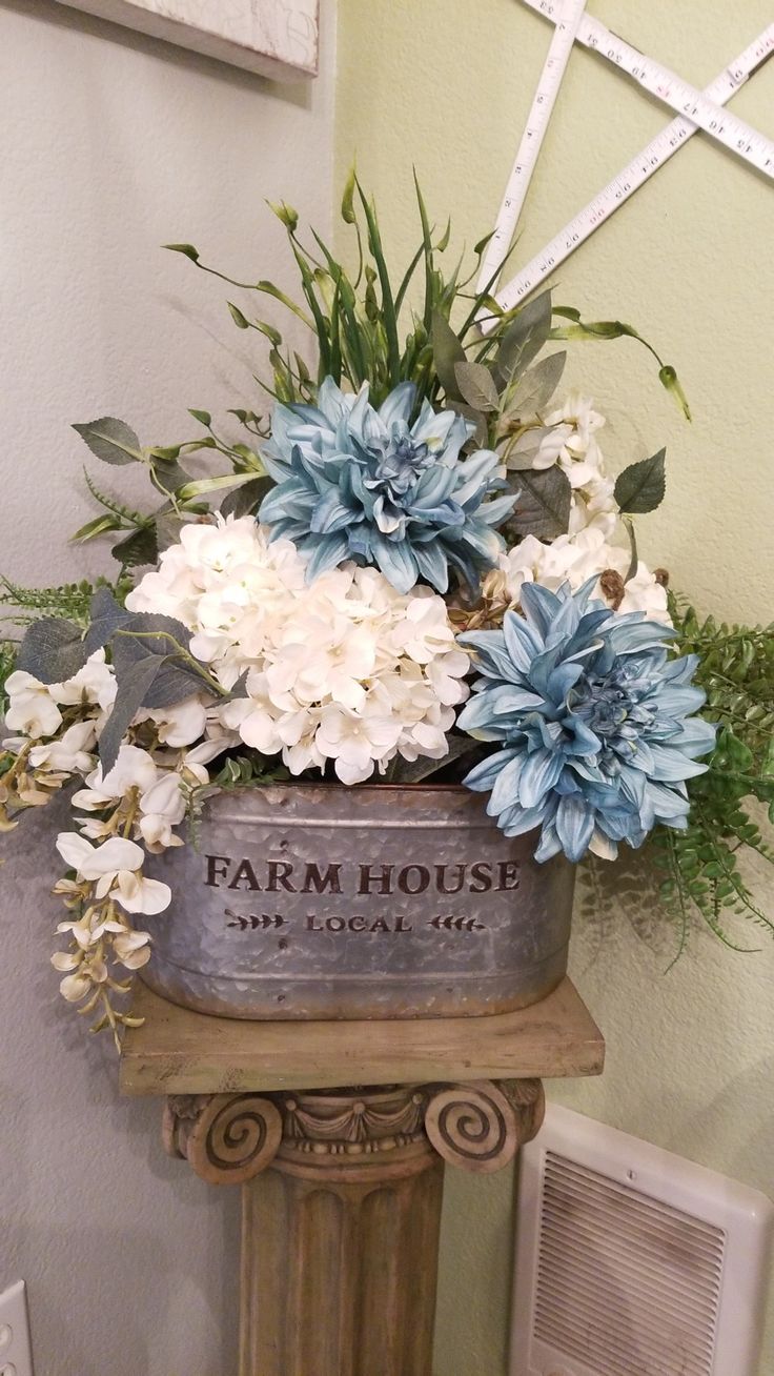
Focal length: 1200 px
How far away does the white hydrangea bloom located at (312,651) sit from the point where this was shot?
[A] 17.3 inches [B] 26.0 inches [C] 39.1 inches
B
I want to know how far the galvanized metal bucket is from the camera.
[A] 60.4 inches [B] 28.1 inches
B
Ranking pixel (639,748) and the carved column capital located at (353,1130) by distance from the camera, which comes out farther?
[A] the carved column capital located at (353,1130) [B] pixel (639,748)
A
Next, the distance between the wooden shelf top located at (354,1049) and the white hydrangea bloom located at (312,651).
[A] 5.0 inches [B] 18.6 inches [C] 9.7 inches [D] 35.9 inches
C
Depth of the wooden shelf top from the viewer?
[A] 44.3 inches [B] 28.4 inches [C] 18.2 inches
B
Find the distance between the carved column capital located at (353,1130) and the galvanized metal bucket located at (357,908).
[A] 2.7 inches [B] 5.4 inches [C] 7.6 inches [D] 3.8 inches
C
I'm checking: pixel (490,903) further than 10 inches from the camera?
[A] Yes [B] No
A
